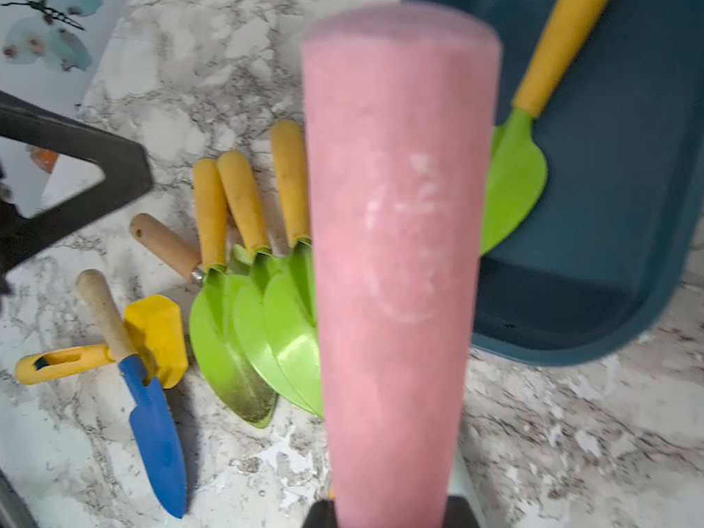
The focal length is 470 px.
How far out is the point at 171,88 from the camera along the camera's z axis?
1.624 ft

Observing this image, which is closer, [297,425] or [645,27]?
[645,27]

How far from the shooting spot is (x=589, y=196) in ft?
0.792

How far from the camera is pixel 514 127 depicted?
263mm

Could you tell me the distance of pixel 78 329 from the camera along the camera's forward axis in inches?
18.64

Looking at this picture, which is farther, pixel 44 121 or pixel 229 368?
pixel 229 368

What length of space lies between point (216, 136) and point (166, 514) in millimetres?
293

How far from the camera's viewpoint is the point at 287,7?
42.7 centimetres

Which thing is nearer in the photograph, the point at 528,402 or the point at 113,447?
the point at 528,402

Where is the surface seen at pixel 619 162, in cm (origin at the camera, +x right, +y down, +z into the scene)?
(14.0, -5.0, 23.7)

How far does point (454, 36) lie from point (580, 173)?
0.236m

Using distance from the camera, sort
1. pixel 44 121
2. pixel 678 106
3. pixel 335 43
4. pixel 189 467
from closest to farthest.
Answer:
pixel 335 43 → pixel 44 121 → pixel 678 106 → pixel 189 467

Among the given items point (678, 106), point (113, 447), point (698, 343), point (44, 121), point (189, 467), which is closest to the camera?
point (44, 121)

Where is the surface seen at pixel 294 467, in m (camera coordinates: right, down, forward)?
(-0.036, 0.122, 0.302)

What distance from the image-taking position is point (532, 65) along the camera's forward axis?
0.851 ft

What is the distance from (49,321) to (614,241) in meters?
0.531

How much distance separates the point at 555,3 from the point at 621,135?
9.5cm

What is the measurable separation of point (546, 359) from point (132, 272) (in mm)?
393

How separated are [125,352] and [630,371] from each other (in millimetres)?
360

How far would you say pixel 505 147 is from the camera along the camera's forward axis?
0.870ft

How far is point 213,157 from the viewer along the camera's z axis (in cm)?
42.9

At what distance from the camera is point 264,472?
1.029 feet

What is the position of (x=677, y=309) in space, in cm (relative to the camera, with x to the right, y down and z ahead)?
(15.3, 2.0, 21.0)
